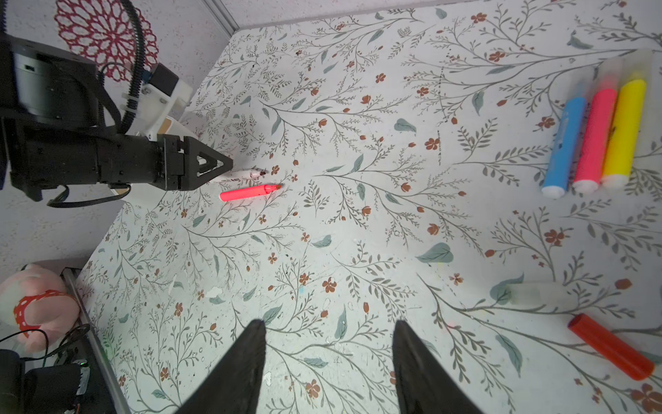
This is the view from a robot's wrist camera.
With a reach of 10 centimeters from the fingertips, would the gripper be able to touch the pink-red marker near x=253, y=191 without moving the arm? No.
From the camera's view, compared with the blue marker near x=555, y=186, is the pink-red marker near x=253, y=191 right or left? Left.
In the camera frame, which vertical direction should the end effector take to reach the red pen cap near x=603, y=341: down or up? Down.
